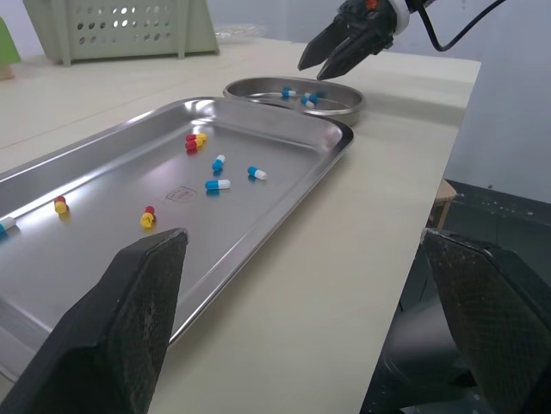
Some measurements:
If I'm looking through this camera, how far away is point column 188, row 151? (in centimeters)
Somewhere near 33.5 cm.
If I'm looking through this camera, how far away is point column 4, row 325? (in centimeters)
Somewhere near 16.7 cm.
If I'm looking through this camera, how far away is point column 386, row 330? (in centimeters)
Somewhere near 17.4 cm.
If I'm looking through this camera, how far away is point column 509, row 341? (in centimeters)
Somewhere near 6.7 cm.
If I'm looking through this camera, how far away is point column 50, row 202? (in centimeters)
Somewhere near 26.6 cm.
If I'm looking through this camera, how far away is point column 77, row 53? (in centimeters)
Somewhere near 62.5 cm.
